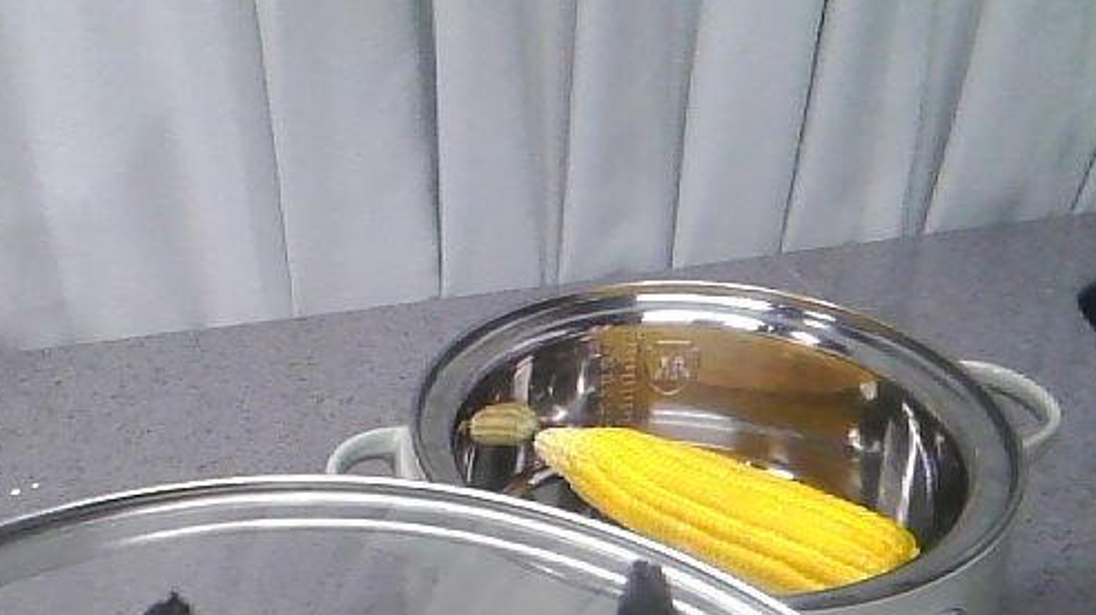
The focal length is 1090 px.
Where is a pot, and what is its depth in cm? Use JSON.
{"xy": [800, 386], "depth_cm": 51.8}
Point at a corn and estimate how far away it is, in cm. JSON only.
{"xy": [776, 531], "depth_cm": 44.7}
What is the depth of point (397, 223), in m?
0.794
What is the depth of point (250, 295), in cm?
80.4
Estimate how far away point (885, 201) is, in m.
0.886
